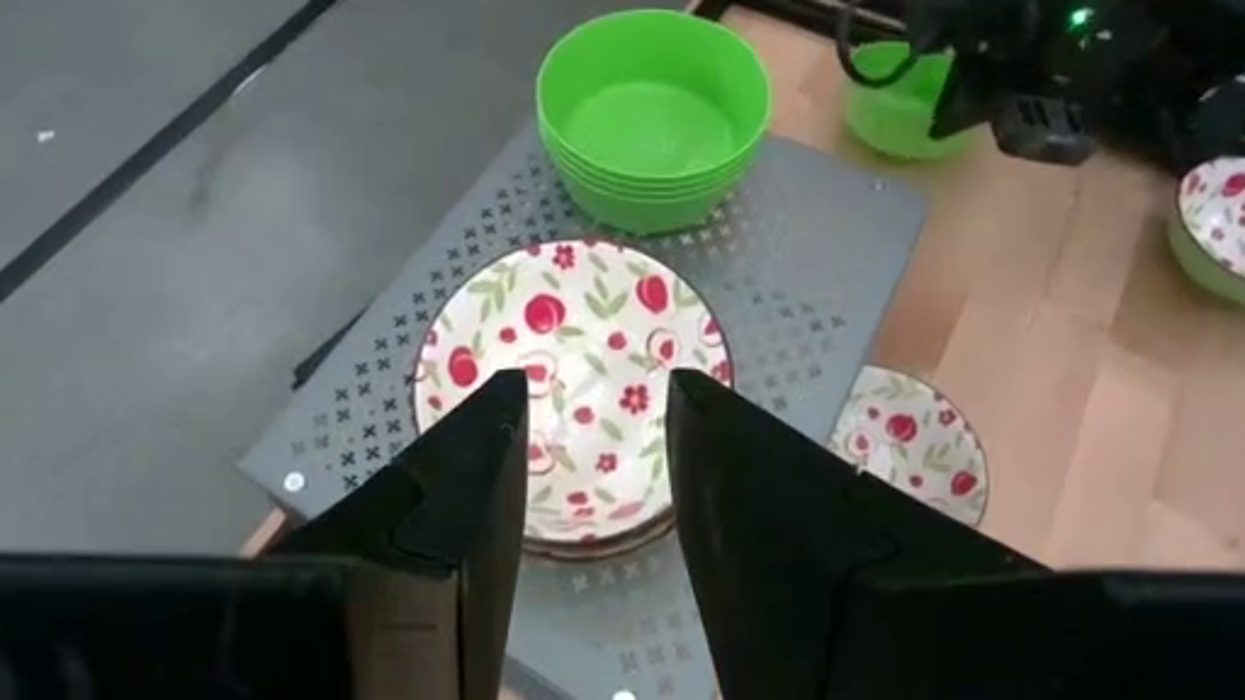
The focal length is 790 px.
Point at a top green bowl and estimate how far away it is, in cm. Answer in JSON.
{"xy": [652, 81], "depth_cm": 46.3}
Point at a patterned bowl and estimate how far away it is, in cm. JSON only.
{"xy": [1236, 224], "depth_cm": 58.6}
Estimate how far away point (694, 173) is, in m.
0.379
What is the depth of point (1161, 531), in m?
0.483
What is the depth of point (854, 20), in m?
0.741
